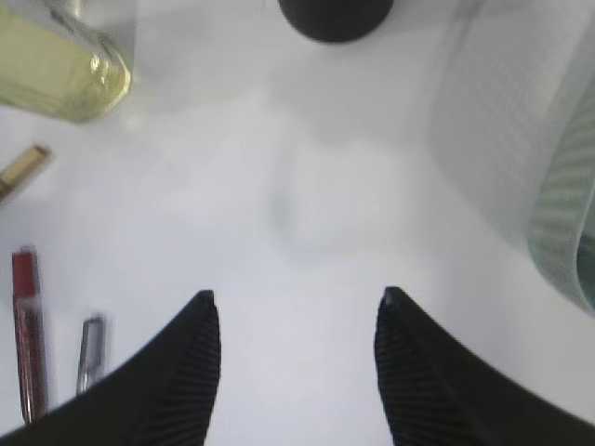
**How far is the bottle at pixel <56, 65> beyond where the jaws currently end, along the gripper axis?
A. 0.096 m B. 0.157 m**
B

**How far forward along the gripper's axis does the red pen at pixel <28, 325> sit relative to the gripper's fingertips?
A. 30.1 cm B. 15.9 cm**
B

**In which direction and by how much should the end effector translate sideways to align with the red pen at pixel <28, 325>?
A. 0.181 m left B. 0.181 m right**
A

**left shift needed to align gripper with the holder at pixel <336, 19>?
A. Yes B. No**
B

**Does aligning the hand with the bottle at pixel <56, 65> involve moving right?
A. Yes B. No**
B

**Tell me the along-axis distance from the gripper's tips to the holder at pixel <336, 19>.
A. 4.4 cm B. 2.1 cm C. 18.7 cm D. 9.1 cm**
C

